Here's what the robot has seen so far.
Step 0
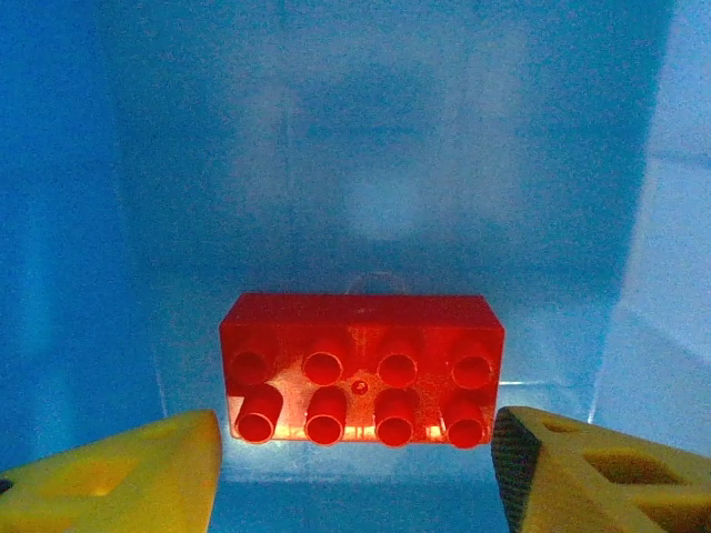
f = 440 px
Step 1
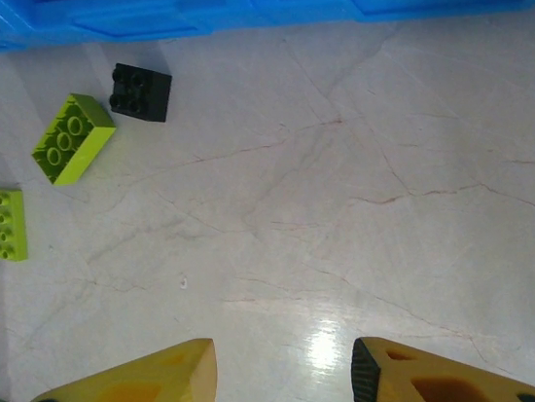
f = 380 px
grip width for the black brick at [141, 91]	3.7cm
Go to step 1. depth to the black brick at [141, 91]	24.4cm
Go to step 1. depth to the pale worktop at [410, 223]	21.5cm
